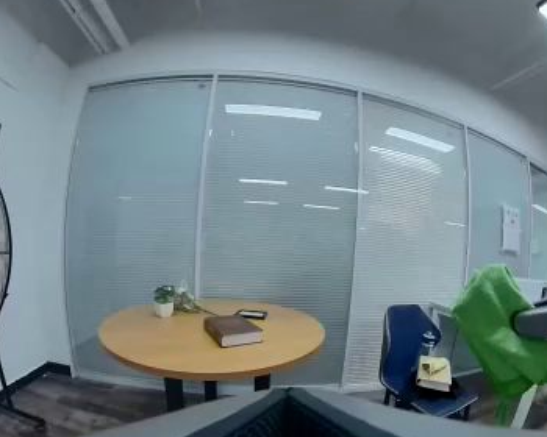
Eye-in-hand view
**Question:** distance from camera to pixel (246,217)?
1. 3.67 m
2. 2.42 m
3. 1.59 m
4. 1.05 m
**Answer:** 3. 1.59 m

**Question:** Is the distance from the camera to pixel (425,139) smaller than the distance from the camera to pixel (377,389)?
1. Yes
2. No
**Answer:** 2. No

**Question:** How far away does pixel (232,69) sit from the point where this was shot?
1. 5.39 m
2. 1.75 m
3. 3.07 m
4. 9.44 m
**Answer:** 2. 1.75 m

